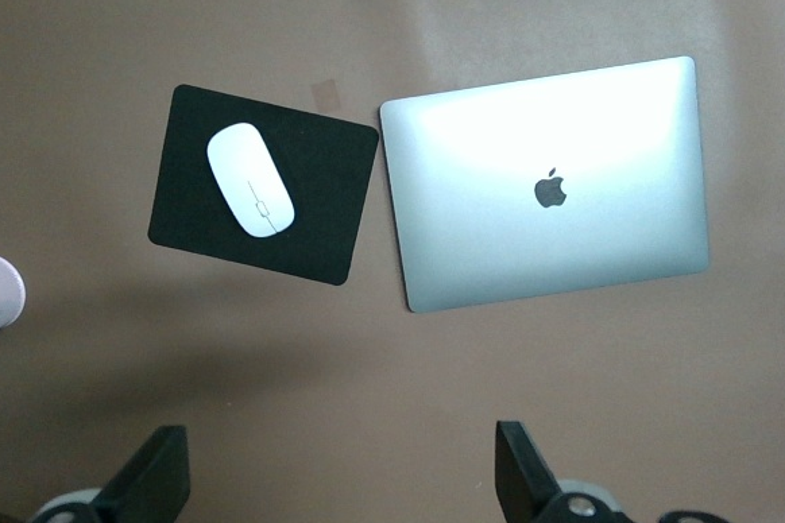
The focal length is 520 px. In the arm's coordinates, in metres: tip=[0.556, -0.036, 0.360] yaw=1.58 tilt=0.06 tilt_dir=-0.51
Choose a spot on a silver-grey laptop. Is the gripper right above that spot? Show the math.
Silver-grey laptop: pixel (545, 185)
Going straight down, the gripper lands at: (378, 249)
Gap right in the image ≈ 0.165 m
Gap up in the image ≈ 0.060 m
Image right, in the arm's axes = (cos(yaw), sin(yaw)) = (cos(1.58), sin(1.58)) = (-0.009, 1.000)
Image up, in the arm's axes = (-sin(yaw), cos(yaw)) = (-1.000, -0.009)
Move = gap right × image right + gap up × image up = 0.165 × (-0.009, 1.000) + 0.060 × (-1.000, -0.009) = (-0.061, 0.164) m
Target = tip + move = (0.556, -0.036) + (-0.061, 0.164) = (0.495, 0.128) m
Distance to move = √((-0.061)² + 0.164²) = 0.175 m
Lined up (within 0.02 m)? 0.175 ≥ 0.02, so no
